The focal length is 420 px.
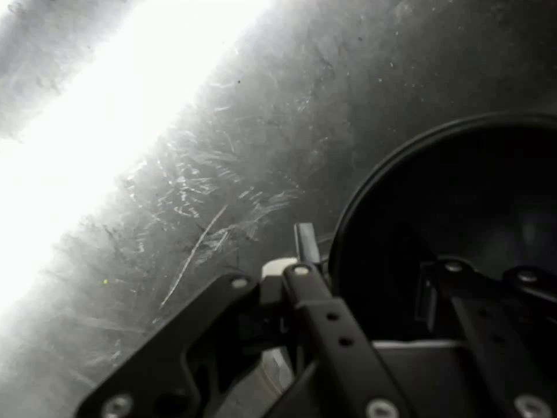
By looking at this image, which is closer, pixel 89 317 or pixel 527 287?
pixel 527 287

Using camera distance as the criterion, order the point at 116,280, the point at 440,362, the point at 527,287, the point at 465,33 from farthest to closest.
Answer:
the point at 116,280 > the point at 465,33 > the point at 527,287 > the point at 440,362

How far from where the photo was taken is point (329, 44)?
0.656 ft

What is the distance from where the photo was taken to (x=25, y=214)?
0.22m

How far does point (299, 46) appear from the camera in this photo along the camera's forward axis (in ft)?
0.66

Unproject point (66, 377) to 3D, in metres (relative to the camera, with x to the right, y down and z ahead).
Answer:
(-0.116, 0.092, 0.232)

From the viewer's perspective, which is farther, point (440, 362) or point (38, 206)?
point (38, 206)

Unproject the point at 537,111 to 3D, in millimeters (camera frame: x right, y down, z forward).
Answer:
(125, -47, 205)

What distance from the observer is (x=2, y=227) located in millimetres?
217

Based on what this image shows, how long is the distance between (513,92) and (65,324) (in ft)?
0.84

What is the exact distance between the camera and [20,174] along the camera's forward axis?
212mm

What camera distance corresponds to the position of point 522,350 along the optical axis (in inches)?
3.34

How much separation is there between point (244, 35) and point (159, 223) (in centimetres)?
10.2

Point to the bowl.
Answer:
[511, 191]

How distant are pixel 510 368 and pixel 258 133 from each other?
155 millimetres

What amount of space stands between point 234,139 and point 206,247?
58 mm

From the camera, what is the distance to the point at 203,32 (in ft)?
0.65

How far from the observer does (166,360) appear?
0.09 m
